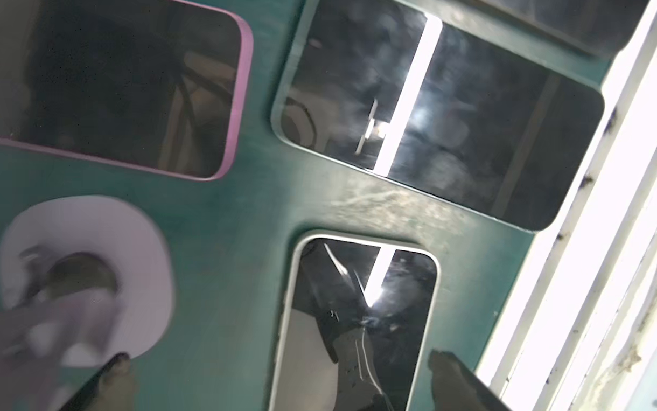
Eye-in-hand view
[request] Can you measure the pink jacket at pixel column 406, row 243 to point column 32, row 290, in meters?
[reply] Pink jacket not found
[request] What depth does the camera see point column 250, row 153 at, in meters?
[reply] 0.168
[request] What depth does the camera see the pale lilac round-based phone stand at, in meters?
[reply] 0.162
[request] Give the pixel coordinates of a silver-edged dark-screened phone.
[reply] column 353, row 363
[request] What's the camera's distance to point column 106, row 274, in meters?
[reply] 0.164
